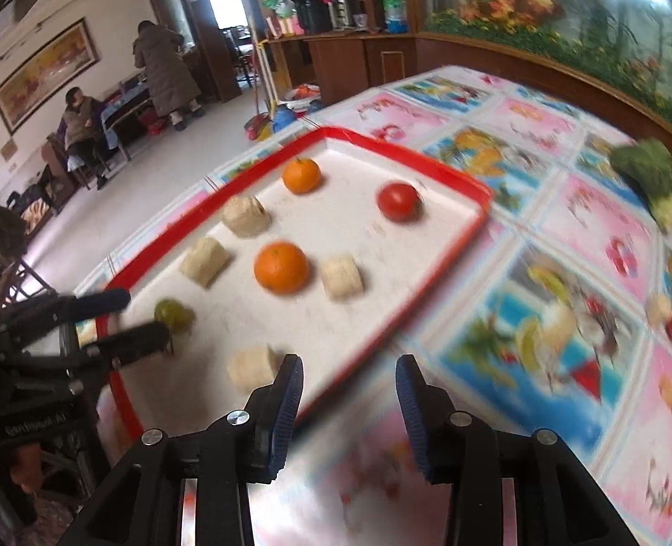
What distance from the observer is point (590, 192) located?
0.725 ft

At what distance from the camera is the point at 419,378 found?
0.322ft

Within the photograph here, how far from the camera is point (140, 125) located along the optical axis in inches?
113.26

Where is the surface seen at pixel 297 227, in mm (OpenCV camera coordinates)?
(-32, -38, 243)

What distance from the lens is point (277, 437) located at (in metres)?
0.07

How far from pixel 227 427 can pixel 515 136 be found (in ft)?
1.32

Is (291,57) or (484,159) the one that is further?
(291,57)

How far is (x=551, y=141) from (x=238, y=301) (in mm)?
409

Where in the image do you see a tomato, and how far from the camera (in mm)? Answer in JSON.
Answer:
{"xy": [398, 201], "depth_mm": 208}

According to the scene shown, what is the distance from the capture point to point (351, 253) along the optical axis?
21.6 centimetres

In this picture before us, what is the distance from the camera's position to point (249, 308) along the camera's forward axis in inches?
7.91

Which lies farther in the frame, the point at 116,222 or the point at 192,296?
the point at 116,222

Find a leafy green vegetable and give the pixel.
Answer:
(656, 170)

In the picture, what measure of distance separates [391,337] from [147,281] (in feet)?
0.73

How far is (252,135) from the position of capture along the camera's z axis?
2.03m

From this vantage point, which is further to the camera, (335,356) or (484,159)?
(484,159)

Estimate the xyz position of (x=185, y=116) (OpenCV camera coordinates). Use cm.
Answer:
(-195.3, -204.0, 308.8)

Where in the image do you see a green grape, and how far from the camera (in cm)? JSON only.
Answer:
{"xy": [174, 314], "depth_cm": 18.6}

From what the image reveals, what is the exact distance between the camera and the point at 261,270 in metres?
0.19

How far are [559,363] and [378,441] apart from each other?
12.2 centimetres
